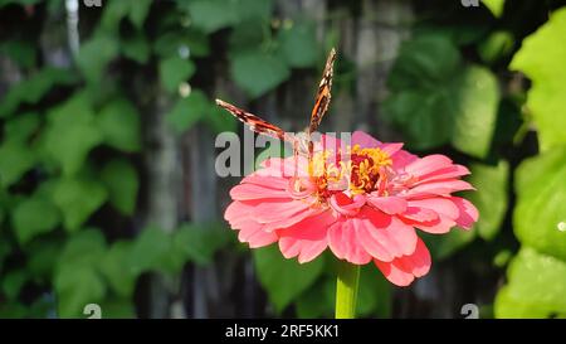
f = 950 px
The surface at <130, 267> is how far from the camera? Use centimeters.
68.4 cm
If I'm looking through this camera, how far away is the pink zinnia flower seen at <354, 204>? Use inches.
11.8 in
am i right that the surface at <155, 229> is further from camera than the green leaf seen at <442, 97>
Yes
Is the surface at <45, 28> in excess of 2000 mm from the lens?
No
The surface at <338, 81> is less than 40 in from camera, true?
Yes
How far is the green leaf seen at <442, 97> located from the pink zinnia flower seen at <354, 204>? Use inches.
12.1 in
